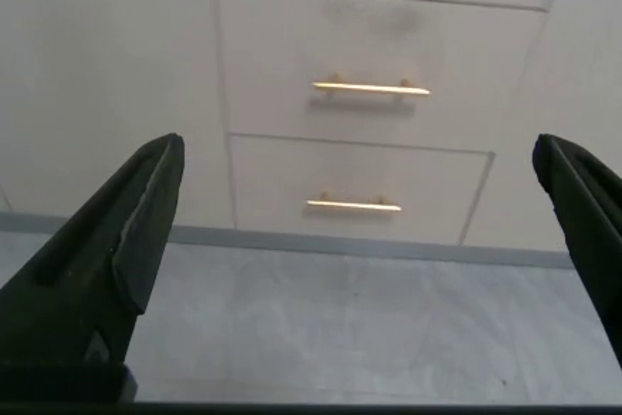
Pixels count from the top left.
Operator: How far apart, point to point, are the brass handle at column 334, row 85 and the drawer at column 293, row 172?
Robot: 166 mm
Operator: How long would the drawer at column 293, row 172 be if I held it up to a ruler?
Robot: 368 mm
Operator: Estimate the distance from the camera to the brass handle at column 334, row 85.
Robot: 593 mm
